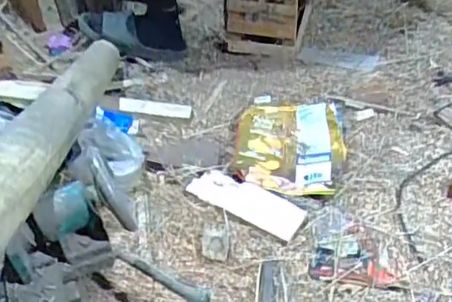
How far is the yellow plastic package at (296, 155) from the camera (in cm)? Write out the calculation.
Opposite edges: (233, 150), (347, 150)
Real size: about 24.2 cm
Apparent size = 347 - 233 = 114 px
Focal length: about 580 px
Distance from the camera = focal length * real size / apparent size = 580 * 24.2 / 114 = 123.1 cm
